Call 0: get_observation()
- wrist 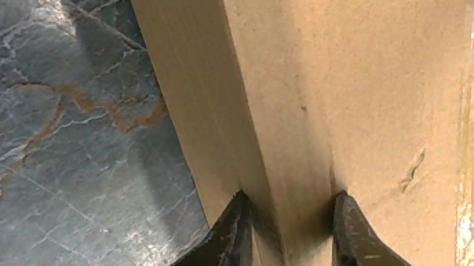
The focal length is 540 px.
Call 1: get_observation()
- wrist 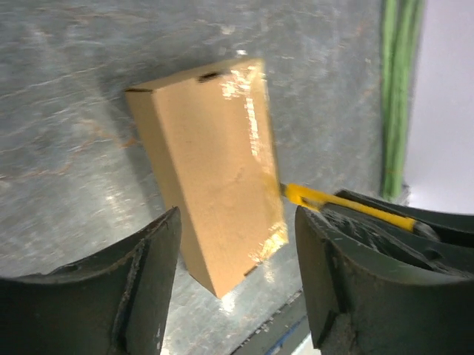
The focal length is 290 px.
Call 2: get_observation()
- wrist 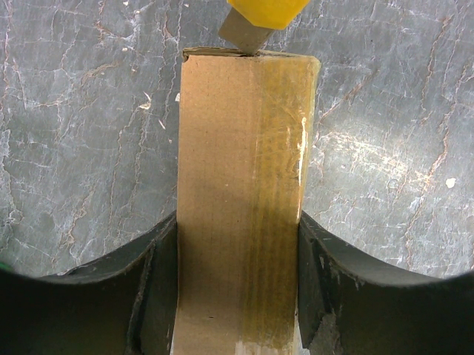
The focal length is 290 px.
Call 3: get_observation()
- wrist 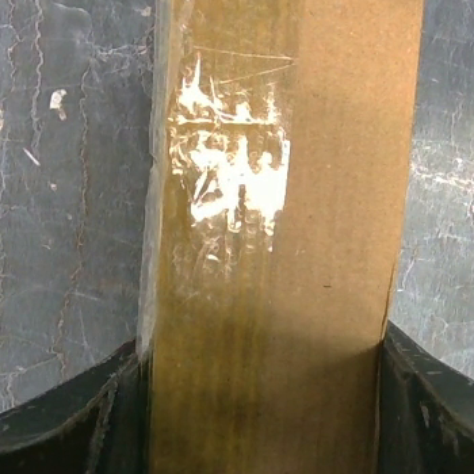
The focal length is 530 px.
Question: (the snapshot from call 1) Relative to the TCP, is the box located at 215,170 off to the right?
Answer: no

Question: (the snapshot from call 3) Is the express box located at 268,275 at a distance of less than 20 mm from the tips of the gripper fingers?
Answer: no

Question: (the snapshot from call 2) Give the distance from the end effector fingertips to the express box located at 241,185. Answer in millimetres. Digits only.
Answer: 36

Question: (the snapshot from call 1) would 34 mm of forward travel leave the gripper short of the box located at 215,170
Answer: yes

